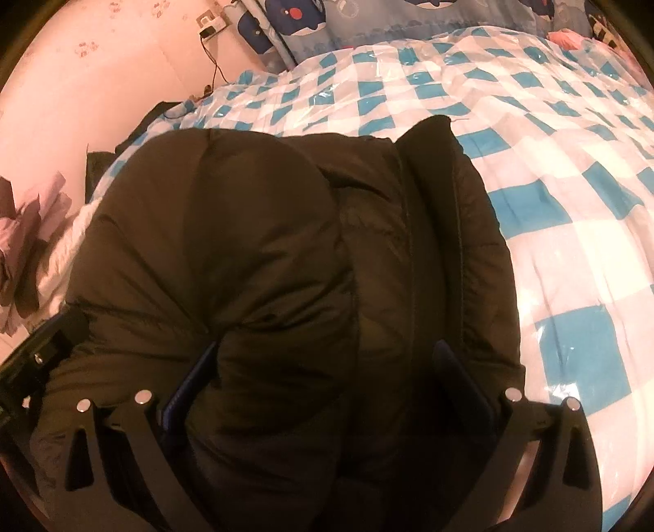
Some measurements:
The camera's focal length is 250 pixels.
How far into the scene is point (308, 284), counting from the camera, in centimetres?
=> 10.5 centimetres
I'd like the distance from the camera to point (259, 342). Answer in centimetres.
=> 9.7 centimetres
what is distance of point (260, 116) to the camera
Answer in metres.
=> 0.543 metres
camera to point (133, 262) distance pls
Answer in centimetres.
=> 9.6 centimetres
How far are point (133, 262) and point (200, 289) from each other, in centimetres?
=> 4.1 centimetres
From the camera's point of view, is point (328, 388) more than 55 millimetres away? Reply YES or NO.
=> YES
